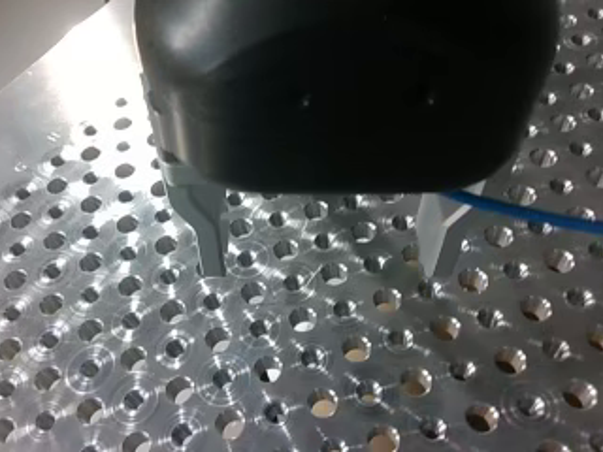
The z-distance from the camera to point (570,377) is 6.5 inches.
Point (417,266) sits 7.6 inches from the camera.
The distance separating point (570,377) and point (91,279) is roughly 6.3 inches.
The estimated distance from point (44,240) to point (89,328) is 1.8 inches.
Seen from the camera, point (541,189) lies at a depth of 8.1 inches.
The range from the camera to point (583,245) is 7.5 inches.
